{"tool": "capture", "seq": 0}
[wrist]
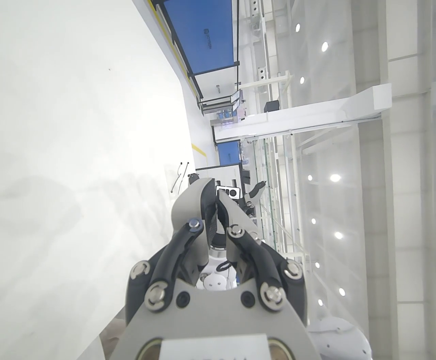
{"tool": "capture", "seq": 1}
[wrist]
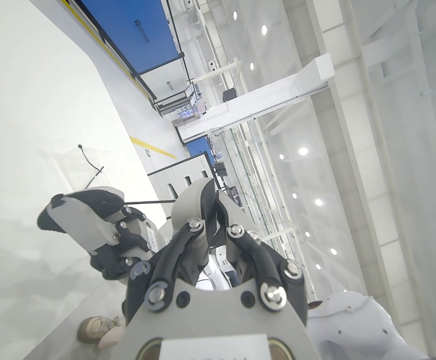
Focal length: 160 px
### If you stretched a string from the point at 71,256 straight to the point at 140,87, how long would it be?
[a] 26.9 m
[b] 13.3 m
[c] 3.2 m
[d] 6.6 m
c

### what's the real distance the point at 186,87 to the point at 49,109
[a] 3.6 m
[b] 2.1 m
a

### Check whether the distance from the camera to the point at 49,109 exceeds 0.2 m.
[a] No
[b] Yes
b

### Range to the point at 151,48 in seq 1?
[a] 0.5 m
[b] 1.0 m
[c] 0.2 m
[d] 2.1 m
d

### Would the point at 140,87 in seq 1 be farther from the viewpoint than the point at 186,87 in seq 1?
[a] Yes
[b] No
b

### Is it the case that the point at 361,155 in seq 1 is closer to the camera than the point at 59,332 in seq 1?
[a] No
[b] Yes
a

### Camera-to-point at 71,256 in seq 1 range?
0.2 m

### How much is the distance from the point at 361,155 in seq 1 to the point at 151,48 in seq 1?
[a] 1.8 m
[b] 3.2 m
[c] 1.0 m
b

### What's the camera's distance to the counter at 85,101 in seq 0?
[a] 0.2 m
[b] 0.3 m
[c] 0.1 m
a

